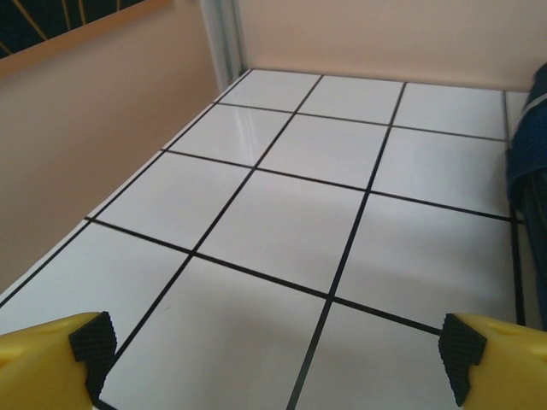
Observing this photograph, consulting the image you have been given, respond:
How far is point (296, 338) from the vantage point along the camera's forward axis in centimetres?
18.6

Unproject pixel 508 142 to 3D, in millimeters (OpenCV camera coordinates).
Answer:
(206, -57, 292)

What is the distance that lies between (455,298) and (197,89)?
375 mm

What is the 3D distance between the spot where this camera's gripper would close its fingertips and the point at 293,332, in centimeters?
10.2

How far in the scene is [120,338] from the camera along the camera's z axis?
19.6cm

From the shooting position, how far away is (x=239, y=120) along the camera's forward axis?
365mm

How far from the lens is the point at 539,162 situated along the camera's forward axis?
0.176 m

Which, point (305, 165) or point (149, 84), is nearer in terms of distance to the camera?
point (305, 165)

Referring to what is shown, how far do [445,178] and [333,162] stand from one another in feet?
0.296

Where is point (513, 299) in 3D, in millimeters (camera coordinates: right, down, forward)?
(136, 52, 189)

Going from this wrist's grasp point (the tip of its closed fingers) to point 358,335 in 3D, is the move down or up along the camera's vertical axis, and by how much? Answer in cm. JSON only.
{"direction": "down", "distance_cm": 3.6}

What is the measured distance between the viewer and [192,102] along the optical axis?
1.401 ft

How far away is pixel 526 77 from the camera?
14.10 inches

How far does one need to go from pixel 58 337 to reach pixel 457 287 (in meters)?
0.201

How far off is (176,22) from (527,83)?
1.296 ft

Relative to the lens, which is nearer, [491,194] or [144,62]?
[491,194]

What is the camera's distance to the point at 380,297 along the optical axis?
0.652ft

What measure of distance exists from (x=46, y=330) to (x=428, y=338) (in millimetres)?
174

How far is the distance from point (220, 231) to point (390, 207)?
0.126 meters

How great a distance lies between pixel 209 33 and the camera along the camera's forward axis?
17.23 inches

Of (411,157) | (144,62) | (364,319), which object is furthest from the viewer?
(144,62)

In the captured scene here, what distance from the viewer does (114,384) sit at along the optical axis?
6.97 inches

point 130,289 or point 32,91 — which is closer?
point 130,289

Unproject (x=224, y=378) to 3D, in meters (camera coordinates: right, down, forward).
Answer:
(-0.025, 0.089, 0.174)

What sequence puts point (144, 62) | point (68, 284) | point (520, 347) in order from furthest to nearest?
point (144, 62) → point (68, 284) → point (520, 347)

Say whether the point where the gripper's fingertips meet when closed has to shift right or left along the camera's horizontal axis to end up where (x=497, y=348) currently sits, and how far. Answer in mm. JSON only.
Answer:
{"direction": "right", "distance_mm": 47}

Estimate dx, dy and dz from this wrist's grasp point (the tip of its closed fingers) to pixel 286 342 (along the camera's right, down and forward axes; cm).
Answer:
(0.7, 4.0, 9.1)
